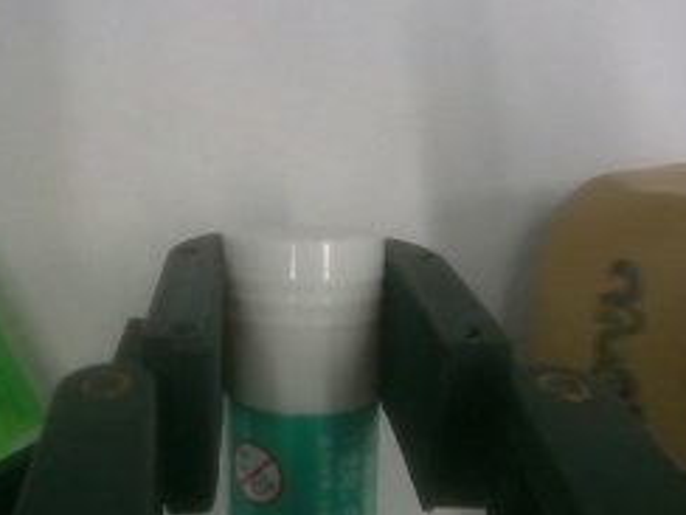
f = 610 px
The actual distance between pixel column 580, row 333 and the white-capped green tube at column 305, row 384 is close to 76 millimeters.
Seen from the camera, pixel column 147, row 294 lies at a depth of 127 millimeters.
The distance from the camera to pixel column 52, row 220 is 121 millimeters.
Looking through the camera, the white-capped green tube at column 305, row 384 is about 78 millimeters away.
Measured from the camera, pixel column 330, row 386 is 78 millimeters away.
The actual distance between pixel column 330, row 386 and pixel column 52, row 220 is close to 77 millimeters.
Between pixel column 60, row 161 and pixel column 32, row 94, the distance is 16 millimeters.
